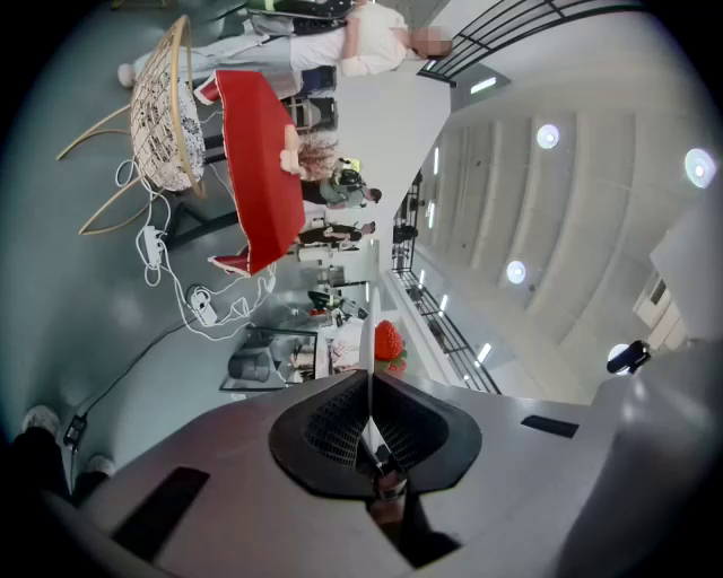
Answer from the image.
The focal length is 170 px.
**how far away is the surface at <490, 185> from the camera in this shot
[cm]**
Estimated at 445 cm.

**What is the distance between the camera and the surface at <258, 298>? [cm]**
I'd say 173 cm.

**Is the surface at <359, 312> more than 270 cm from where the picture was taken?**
No

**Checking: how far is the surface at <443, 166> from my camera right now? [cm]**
Its depth is about 641 cm.

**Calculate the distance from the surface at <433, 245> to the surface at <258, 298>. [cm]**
Straight line: 847 cm.

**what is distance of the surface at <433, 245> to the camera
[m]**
It's roughly 8.35 m from the lens.

